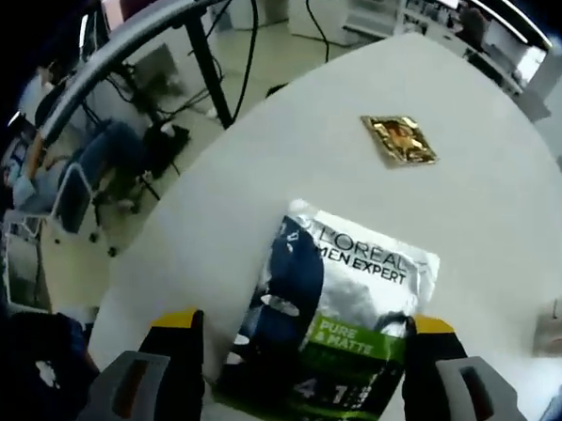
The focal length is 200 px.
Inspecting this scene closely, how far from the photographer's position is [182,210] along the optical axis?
14.6cm

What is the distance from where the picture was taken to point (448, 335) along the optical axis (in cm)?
5.8

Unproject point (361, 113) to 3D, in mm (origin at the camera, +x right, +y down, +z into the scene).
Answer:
(78, -100, 172)

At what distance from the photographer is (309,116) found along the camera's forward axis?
0.173 metres

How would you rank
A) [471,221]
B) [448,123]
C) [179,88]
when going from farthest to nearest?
[179,88]
[448,123]
[471,221]

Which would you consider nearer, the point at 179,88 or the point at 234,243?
the point at 234,243

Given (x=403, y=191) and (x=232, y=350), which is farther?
(x=403, y=191)

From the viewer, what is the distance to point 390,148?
15.2cm

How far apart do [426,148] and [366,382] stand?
20.8 centimetres

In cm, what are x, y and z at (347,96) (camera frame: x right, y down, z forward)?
(6.9, -12.7, 18.4)

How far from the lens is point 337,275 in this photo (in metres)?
0.116

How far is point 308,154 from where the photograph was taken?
15.5 cm

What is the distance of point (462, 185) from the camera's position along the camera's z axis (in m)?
0.135

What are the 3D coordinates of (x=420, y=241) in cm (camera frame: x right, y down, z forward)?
(10.3, 2.1, 12.0)

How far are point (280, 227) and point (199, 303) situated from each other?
7.8cm

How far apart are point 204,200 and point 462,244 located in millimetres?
217

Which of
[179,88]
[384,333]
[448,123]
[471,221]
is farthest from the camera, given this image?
[179,88]

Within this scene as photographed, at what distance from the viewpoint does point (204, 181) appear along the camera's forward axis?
0.504 feet

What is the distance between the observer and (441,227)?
12.2 centimetres

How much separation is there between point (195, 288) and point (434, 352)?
0.147 m

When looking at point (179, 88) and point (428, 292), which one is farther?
point (179, 88)

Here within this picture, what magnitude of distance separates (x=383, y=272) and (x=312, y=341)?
6.4 centimetres

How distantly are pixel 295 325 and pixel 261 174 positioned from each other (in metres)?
0.109
